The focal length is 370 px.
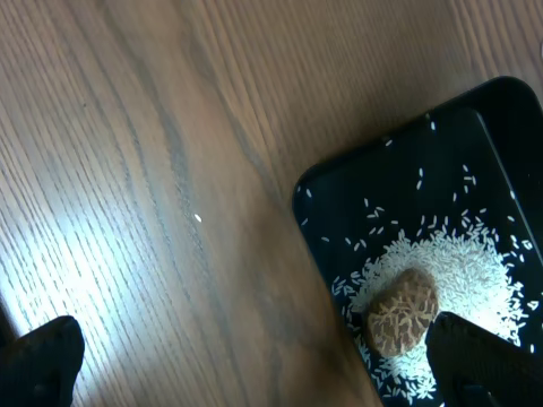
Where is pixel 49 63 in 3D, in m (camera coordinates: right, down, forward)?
(-0.149, -0.093, 0.237)

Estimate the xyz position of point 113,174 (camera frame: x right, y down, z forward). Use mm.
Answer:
(-108, -20, 246)

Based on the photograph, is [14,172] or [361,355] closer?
[14,172]

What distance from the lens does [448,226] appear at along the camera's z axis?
0.936 ft

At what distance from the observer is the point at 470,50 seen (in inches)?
11.38

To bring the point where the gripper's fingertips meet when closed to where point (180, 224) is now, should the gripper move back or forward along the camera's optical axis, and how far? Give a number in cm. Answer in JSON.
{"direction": "forward", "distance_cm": 15.9}

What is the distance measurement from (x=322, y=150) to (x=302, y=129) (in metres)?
0.022

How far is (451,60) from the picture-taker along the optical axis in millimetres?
287

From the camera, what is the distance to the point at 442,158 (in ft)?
0.934

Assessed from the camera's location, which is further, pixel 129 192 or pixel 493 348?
pixel 129 192

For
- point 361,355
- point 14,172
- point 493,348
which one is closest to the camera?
point 493,348

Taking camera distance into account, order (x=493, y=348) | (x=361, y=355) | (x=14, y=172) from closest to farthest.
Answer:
(x=493, y=348) → (x=14, y=172) → (x=361, y=355)

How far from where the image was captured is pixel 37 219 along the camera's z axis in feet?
0.778

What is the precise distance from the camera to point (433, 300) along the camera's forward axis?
0.262 metres

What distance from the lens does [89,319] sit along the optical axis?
0.799 ft

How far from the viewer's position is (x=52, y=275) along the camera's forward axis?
9.42 inches

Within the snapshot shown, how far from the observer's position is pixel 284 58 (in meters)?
0.264

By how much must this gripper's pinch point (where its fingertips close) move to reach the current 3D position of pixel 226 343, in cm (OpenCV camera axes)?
(-2.7, 6.6, 16.5)

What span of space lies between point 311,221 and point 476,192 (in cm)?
13.3

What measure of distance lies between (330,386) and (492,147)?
220mm

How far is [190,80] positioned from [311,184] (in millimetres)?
112

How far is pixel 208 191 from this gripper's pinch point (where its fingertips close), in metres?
0.171

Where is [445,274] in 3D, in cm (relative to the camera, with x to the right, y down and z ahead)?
(13.2, 5.4, 28.4)

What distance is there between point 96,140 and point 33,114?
44 millimetres

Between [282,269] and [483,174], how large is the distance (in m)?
0.173

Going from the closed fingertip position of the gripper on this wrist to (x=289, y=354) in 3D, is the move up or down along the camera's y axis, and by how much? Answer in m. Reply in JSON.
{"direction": "down", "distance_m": 0.076}

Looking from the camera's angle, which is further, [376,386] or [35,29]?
[376,386]
